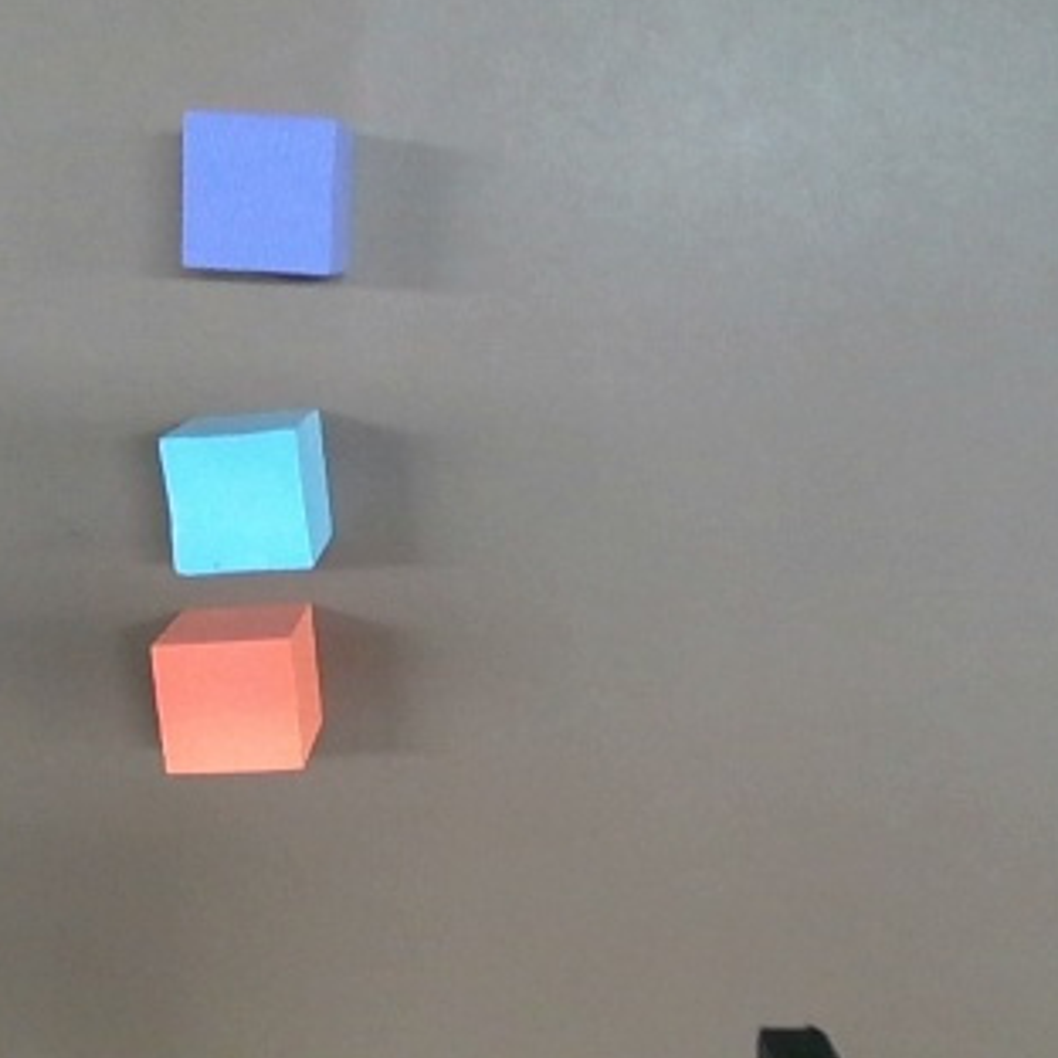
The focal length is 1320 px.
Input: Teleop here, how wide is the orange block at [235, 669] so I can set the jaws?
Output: That'd be about 7.0 cm.
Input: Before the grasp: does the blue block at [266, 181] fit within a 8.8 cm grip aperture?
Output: Yes.
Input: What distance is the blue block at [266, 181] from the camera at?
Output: I'd say 51.4 cm.
